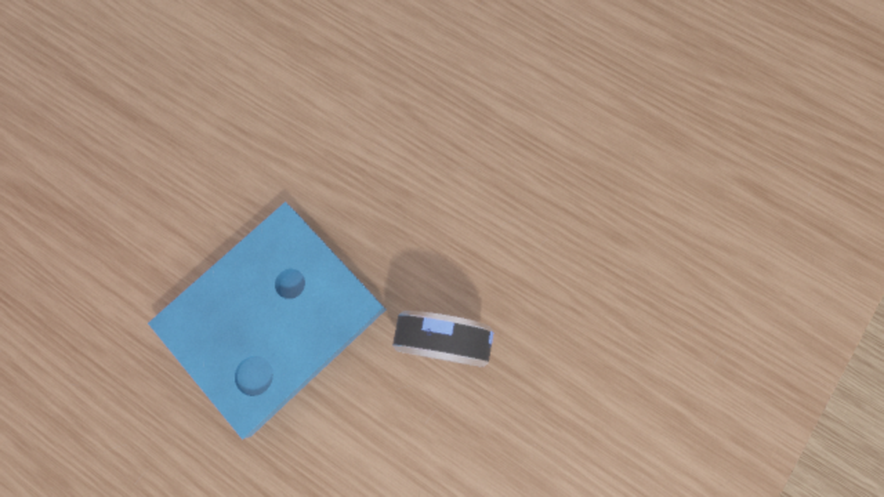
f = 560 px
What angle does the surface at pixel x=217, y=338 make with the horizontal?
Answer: about 0°
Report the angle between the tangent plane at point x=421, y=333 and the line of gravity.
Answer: about 68°
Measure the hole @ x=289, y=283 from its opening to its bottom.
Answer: about 1.6 centimeters
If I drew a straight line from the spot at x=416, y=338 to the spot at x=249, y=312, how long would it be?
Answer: about 17.3 centimeters
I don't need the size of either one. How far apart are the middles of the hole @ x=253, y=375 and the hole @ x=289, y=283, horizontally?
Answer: about 8.9 centimeters
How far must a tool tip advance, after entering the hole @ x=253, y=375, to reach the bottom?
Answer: about 0.7 centimeters
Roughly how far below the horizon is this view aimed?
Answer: about 78°
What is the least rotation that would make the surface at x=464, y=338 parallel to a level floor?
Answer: about 27°
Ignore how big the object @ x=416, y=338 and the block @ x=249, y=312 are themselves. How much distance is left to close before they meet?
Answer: about 2.2 centimeters
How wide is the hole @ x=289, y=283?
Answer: about 2.9 centimeters
